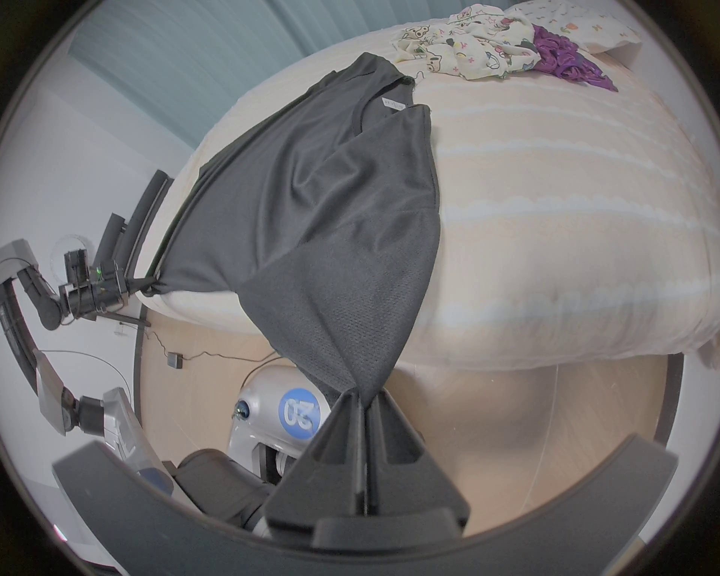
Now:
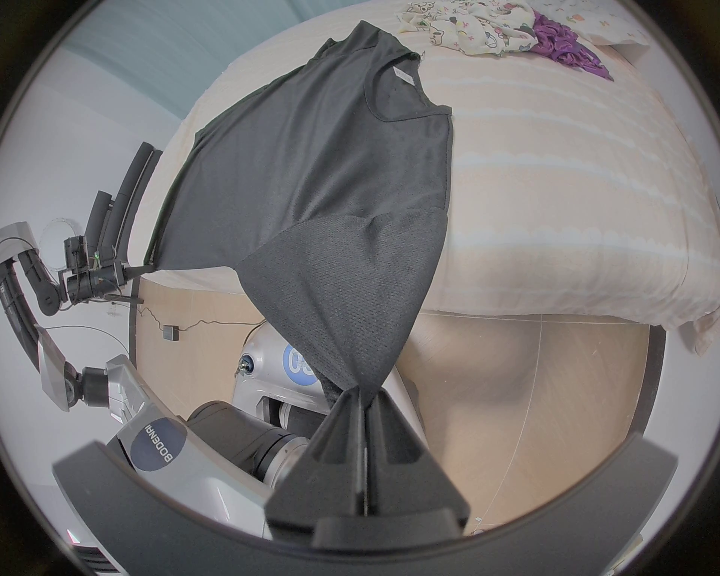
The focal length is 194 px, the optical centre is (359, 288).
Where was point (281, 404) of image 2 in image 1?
[277, 453]
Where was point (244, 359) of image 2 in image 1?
[240, 404]
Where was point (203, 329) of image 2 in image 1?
[206, 361]
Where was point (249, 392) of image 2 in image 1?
[244, 438]
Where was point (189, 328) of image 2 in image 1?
[193, 358]
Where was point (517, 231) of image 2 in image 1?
[534, 299]
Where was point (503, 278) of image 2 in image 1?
[516, 351]
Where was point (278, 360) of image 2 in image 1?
[273, 410]
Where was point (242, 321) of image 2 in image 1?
[244, 357]
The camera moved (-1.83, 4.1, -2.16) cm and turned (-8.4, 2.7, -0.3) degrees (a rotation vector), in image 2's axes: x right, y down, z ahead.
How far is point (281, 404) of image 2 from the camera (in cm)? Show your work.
Match in image 1: (277, 453)
Lens distortion: too large to triangulate
Depth by eye: about 42.2 cm
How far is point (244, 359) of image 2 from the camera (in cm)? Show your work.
Match in image 1: (240, 404)
Lens distortion: too large to triangulate
Depth by eye: about 39.3 cm
